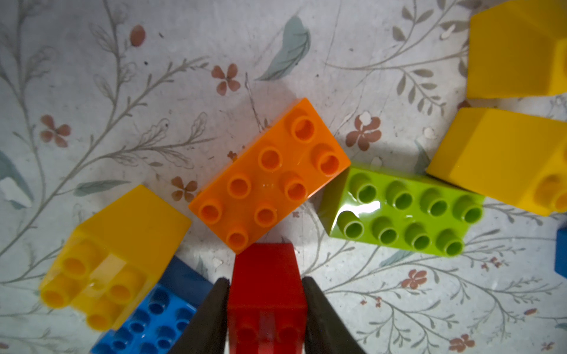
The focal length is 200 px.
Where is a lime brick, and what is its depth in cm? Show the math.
Position in the image: (402, 211)
Opposite edges: (394, 248), (407, 175)
Span in pixels = √((407 − 394)² + (248 − 175)²) = 74 px
Real span ≈ 3.2 cm
Distance = focal length × real span / span in pixels = 200 × 3.2 / 74 = 8.6 cm
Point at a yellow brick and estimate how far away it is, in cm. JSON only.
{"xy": [123, 245], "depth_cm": 7.6}
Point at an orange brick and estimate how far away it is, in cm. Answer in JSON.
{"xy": [269, 176], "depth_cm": 7.8}
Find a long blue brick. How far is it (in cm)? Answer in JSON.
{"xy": [154, 319], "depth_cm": 10.0}
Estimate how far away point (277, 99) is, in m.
0.088
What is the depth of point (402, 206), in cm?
8.3
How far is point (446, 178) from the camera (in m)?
0.090
